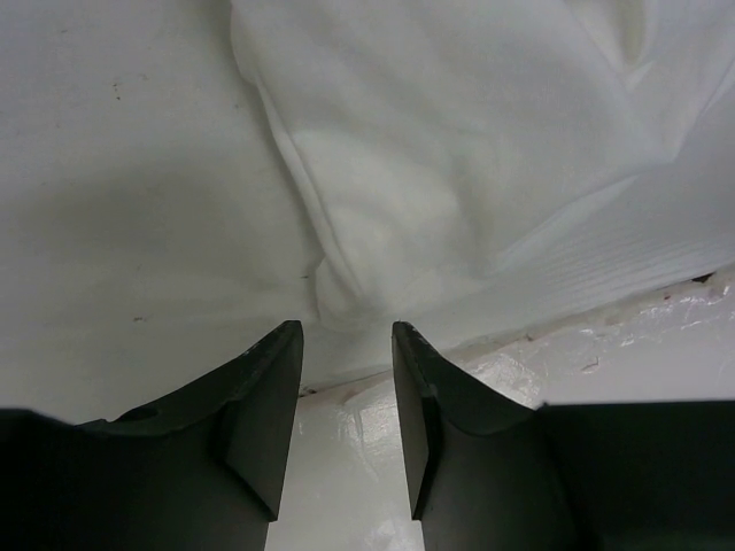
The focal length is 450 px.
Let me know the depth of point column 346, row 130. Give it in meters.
About 0.142 m.

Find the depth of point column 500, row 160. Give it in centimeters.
About 15.5 cm.

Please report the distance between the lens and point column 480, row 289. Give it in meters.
About 0.184 m.

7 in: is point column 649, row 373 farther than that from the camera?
Yes.

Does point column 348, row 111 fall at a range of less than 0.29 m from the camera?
Yes.

